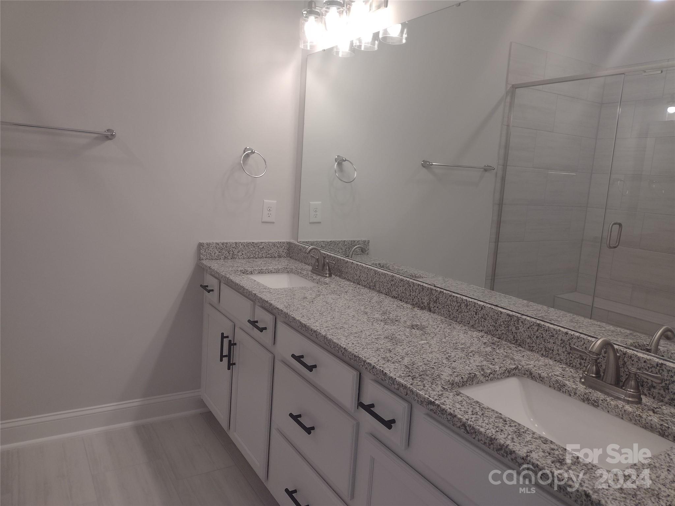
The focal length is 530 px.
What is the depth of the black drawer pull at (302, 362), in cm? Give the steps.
Edges: (291, 354), (313, 371)
Real size: about 9.4 cm
Size in pixels = sqrt((313 - 291)^2 + (371 - 354)^2) = 28 px
Depth = focal length * real size / size in pixels = 530 * 9.4 / 28 = 177.9 cm
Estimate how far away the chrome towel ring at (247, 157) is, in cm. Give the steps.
Edges: (251, 147), (251, 177)
Real size: about 16.4 cm
Size in pixels = 177 - 147 = 30 px
Depth = focal length * real size / size in pixels = 530 * 16.4 / 30 = 289.7 cm
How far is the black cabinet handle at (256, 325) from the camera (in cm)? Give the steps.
Edges: (248, 319), (264, 330)
Real size: about 8.1 cm
Size in pixels = sqrt((264 - 248)^2 + (330 - 319)^2) = 19 px
Depth = focal length * real size / size in pixels = 530 * 8.1 / 19 = 225.9 cm
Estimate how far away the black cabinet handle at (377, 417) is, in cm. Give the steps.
Edges: (359, 401), (393, 425)
Real size: about 11.4 cm
Size in pixels = sqrt((393 - 359)^2 + (425 - 401)^2) = 42 px
Depth = focal length * real size / size in pixels = 530 * 11.4 / 42 = 143.9 cm
